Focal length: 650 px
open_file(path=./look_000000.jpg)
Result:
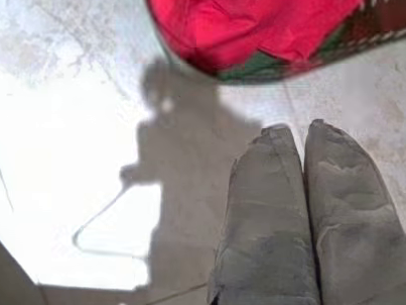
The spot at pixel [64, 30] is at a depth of 76.5 centimeters.
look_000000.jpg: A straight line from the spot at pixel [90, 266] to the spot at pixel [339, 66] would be 38.7 centimeters long.
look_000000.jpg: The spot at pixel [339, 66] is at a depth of 80.5 centimeters.
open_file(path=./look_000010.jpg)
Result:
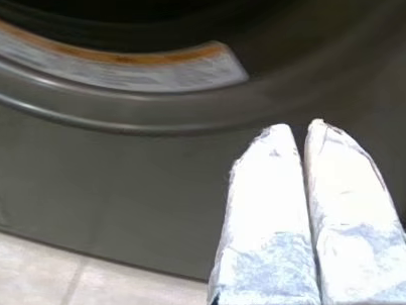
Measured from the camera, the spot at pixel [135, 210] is 71.9 centimeters away.
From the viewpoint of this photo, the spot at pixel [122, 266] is 84.4 centimeters away.
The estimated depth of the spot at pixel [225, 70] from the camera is 55.4 centimeters.
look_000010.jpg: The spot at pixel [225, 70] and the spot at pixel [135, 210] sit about 23.1 centimeters from each other.
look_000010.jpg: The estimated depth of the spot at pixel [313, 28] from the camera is 49.5 centimeters.
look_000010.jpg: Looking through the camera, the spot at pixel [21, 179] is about 72.7 centimeters away.
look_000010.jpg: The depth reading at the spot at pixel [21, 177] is 72.3 centimeters.
